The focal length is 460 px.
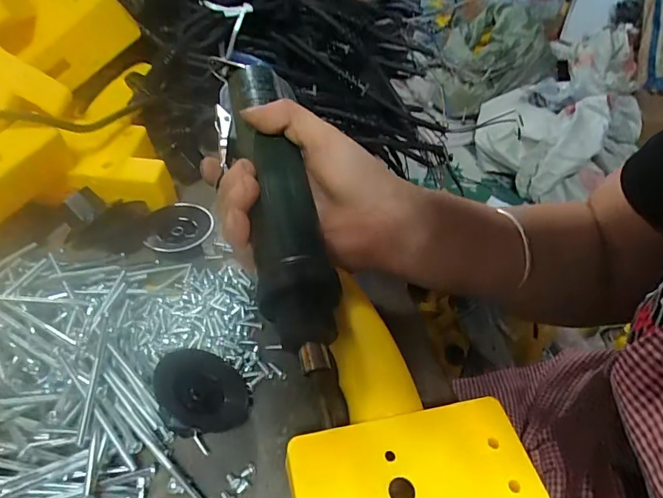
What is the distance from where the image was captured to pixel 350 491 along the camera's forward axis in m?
0.178

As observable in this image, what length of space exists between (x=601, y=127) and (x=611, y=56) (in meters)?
0.754

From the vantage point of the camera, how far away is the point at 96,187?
1.088 ft

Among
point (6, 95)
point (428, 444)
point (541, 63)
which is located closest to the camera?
point (428, 444)

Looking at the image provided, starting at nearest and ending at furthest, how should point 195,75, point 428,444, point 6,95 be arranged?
point 428,444 < point 6,95 < point 195,75

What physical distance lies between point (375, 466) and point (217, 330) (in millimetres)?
126

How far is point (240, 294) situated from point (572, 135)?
1586mm

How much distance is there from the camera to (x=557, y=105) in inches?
68.74

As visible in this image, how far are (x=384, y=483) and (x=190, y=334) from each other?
139 mm

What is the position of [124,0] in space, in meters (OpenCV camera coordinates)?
(-0.174, -0.210, 0.387)

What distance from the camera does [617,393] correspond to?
9.42 inches

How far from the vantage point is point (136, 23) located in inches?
15.48

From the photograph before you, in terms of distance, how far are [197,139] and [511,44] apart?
6.671 ft

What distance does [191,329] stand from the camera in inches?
10.53

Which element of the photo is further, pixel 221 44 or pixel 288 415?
pixel 221 44

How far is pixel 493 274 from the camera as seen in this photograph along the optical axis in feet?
0.950

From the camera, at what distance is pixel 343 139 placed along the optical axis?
275 mm

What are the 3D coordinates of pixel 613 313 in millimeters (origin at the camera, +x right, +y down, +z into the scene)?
(225, 51, 365)

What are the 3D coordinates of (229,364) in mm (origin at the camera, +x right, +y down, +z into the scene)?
(-57, 64, 255)

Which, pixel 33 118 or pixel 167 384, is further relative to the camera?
pixel 33 118

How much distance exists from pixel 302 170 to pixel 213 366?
0.394 feet

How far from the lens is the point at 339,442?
19.1 cm
